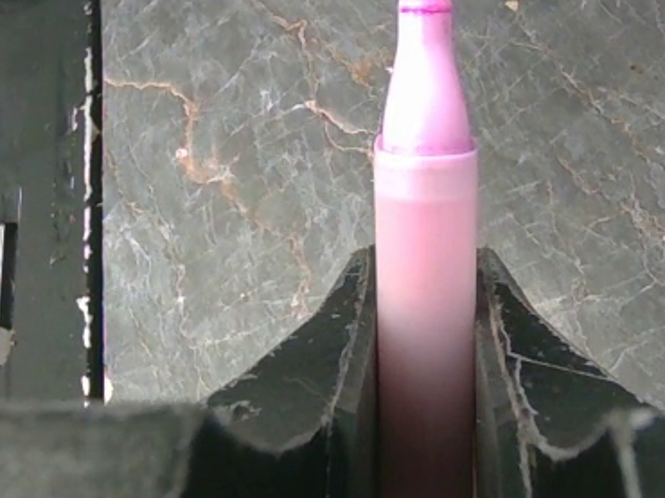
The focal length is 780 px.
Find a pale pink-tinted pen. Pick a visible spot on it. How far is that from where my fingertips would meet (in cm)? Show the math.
Where the fingertips would meet: at (429, 264), depth ~ 15.0 cm
Pale pink-tinted pen: at (423, 148), depth ~ 10.1 cm
Forward = object depth - fingertip depth = 10.1 - 15.0 = -4.9 cm
Right of the fingertips ~ 0.0 cm
Down from the fingertips ~ -2.0 cm
Straight-line distance = sqrt(forward**2 + right**2 + down**2) = sqrt((-4.9)**2 + 0.0**2 + (-2.0)**2) = 5.3 cm
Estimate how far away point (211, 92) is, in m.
0.372
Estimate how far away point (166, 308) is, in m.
0.325
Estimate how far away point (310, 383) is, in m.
0.083
